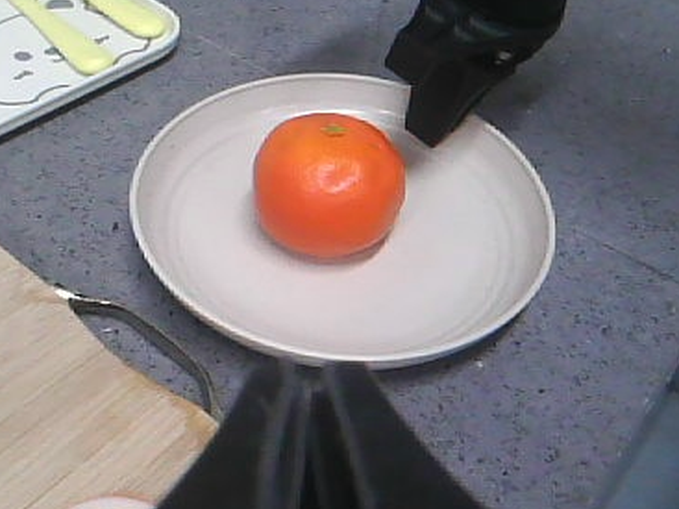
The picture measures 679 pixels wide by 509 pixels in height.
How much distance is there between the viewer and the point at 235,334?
1.220 feet

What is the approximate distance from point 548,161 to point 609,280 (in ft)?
0.294

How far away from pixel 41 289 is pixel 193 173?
4.29 inches

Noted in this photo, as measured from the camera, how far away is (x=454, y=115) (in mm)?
457

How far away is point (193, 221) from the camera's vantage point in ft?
1.442

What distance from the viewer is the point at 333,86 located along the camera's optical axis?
502 mm

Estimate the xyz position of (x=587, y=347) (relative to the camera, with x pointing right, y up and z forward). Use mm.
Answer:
(110, -41, 411)

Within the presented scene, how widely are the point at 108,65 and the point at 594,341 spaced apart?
30.7cm

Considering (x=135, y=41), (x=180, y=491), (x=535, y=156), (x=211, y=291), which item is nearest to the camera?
(x=180, y=491)

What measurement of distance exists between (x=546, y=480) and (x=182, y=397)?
147 millimetres

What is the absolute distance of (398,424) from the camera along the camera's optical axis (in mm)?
103

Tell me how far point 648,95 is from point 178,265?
31.6 cm

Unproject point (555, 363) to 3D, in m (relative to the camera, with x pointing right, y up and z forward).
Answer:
(0.094, -0.047, 0.403)

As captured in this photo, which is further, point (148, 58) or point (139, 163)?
point (148, 58)

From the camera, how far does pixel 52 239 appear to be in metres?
0.427

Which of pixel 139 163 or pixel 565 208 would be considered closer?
pixel 139 163

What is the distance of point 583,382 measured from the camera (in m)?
0.396

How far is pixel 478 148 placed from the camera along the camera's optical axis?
0.479 m

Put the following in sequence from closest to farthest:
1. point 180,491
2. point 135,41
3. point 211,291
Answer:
point 180,491
point 211,291
point 135,41

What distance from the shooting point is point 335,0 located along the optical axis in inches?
23.94

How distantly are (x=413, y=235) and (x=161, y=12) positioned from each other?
22.9 centimetres

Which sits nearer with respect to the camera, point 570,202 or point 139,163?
point 139,163

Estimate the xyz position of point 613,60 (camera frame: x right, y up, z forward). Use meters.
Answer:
(0.174, 0.124, 0.583)
